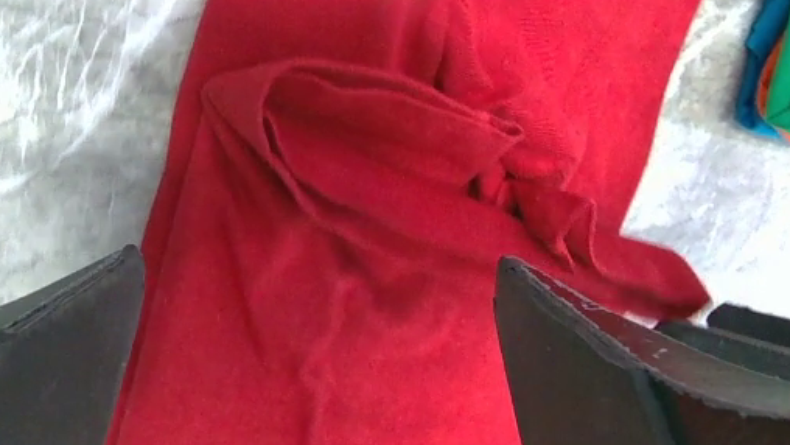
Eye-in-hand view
Query: Tell me which way, left or right, the TCP should go for the red cloth at (453, 0).
Result: Right.
Query: How far must I push the gripper forward so the fingertips line up with the red cloth at (453, 0)?
Result: Approx. 0.10 m.
